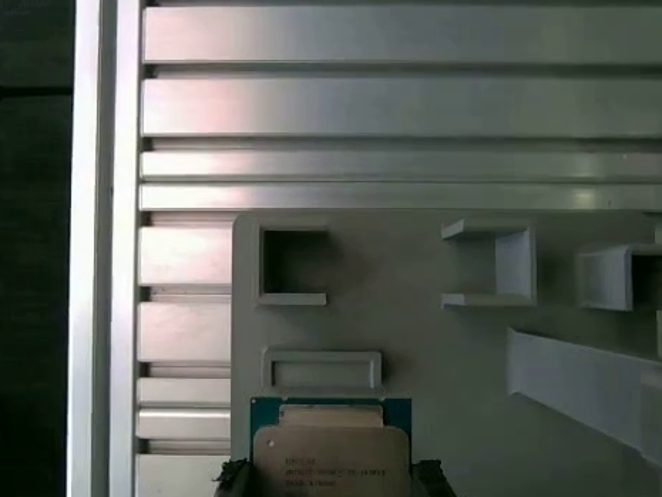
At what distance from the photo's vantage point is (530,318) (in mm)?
294

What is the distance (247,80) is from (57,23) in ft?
3.501

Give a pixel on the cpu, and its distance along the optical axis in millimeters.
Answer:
[331, 482], 151 millimeters

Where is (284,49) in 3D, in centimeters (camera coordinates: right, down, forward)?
(-2.5, -10.7, 30.4)

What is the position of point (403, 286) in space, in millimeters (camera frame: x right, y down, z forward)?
(37, 20, 292)

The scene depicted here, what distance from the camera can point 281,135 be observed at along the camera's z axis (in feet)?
0.986

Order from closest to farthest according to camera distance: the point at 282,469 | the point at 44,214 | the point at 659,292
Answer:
the point at 282,469 → the point at 659,292 → the point at 44,214

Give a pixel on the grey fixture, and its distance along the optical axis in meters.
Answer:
[486,355], 0.291 meters

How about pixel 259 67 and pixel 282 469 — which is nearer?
pixel 282 469

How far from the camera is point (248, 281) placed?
0.946ft

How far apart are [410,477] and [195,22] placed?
0.840ft

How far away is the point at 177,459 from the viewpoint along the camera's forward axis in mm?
287

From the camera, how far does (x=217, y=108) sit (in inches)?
11.83

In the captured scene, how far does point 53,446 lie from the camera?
107.5 centimetres

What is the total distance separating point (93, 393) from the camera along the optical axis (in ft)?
0.945

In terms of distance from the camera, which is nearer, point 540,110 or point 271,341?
point 271,341

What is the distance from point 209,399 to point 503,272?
0.162 metres

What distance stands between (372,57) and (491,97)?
0.067 meters

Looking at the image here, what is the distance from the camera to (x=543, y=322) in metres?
0.294
